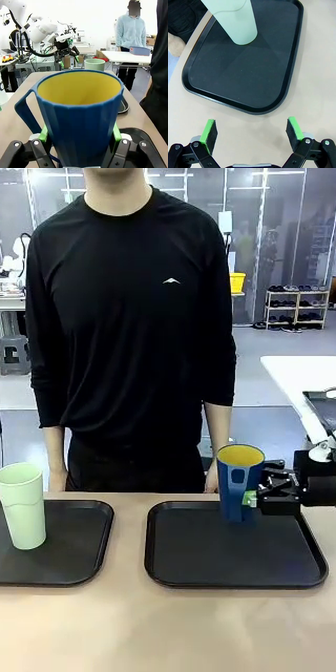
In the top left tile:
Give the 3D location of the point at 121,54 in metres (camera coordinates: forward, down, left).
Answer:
(1.563, -0.379, -0.483)

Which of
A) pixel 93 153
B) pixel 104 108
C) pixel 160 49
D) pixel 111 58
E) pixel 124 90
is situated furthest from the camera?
pixel 111 58

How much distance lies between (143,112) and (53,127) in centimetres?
46.6

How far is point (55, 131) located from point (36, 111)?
0.424 meters

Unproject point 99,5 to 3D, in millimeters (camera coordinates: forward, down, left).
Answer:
(3983, -2891, -584)

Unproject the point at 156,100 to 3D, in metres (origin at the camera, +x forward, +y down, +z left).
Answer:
(0.438, 0.064, -0.282)

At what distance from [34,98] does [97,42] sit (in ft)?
14.559

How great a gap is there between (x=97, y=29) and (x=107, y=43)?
689mm

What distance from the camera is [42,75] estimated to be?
82.4 centimetres

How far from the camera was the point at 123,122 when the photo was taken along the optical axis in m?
0.414

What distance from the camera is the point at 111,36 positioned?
473.9 centimetres

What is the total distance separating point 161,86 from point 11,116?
56.7cm

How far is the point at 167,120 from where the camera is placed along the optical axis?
0.359 meters

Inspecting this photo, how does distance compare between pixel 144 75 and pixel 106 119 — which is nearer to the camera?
pixel 106 119

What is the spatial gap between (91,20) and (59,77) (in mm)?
4656

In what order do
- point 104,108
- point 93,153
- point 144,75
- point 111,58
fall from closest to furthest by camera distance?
point 104,108 < point 93,153 < point 111,58 < point 144,75

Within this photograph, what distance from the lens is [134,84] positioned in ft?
8.797

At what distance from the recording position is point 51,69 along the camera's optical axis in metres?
1.744

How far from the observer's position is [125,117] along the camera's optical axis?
44.0cm

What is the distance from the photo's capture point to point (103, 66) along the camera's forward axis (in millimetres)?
512

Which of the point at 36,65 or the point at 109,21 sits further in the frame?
the point at 109,21

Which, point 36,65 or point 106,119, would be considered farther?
point 36,65

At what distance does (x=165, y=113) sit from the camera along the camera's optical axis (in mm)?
372
